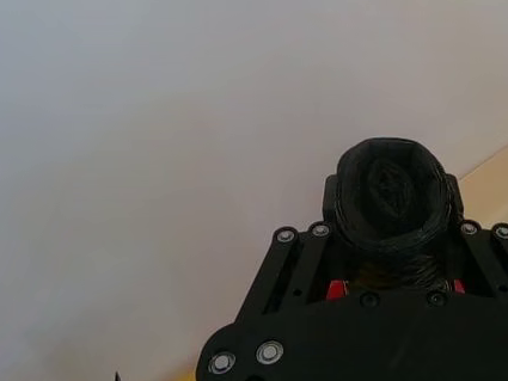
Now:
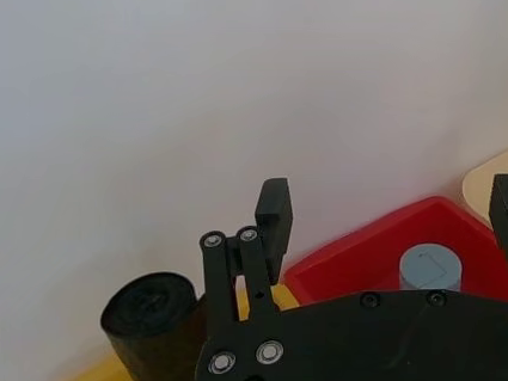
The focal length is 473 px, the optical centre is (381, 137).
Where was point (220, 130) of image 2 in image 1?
[128, 208]
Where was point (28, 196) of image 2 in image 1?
out of view
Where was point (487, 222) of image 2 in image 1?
hidden
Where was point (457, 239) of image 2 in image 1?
hidden
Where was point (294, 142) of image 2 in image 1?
[220, 206]
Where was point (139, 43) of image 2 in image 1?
[8, 128]
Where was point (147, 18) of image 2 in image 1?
[14, 99]
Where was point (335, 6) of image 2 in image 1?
[247, 55]
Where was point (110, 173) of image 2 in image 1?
out of view
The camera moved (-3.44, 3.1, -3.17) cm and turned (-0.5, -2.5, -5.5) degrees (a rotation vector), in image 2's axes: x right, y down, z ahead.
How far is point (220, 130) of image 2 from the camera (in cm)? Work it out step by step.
Match in image 1: (128, 208)
Lens distortion: small
Without the rotation = (128, 208) rotated by (0.5, 2.5, 5.5) degrees = (149, 179)
Shift in x = 149 − 220 = -71 px
Pixels from centre = 149 − 381 = -232 px
Depth = (focal length × move right − pixels from centre × move ahead) ÷ shift = (473 × (-3.44) − (-232) × (-3.17)) ÷ (-71) = (-1627.12 − 735.44) ÷ (-71) = -2362.56 ÷ (-71) = 33.3 cm
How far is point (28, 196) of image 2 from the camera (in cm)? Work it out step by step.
Match in image 1: out of view, so can't triangulate
Depth ≈ 27.1 cm
